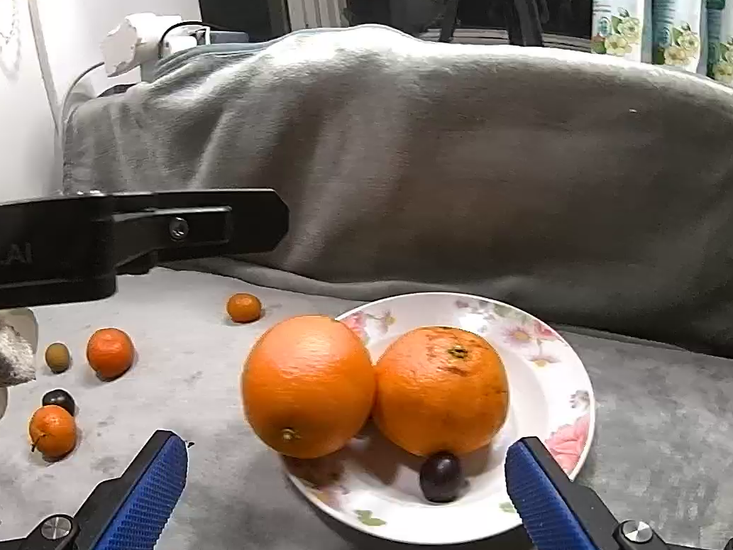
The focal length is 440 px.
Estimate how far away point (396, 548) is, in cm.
18.8
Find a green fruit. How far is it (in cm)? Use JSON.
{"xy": [57, 357], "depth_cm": 32.4}
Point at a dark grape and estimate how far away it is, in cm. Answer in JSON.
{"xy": [441, 475], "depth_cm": 19.7}
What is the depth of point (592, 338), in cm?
28.8
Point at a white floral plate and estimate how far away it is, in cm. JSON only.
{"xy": [560, 347], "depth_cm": 24.1}
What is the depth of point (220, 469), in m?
0.240
